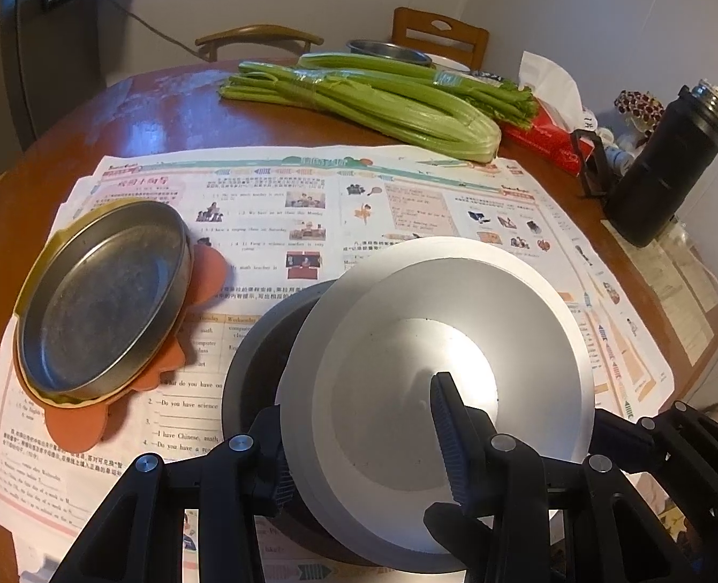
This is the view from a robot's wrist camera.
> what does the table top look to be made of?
wood
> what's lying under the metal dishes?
printed paper sheets
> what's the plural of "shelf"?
shelves
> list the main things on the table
celery, printed sheets, metal pans/bowls, black bottle, red tissue pack
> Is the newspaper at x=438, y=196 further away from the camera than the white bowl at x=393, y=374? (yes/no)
yes
